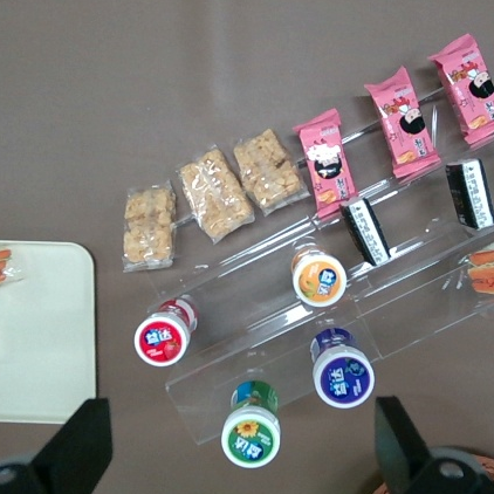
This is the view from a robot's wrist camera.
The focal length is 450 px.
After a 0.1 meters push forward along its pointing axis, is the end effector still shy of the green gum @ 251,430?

Yes.

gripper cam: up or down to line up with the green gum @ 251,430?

Down.

